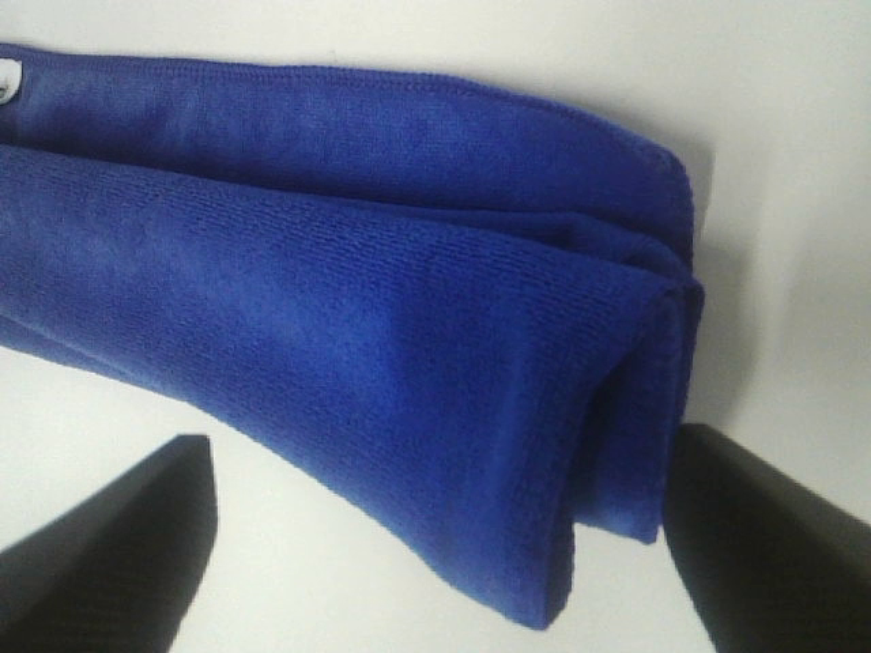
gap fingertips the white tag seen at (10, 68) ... 23 centimetres.
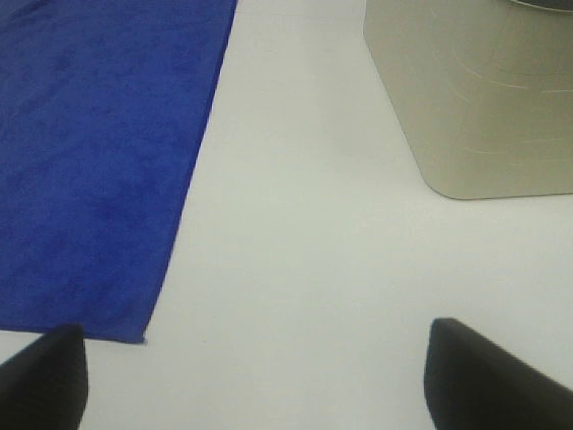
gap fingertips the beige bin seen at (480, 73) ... 31 centimetres.
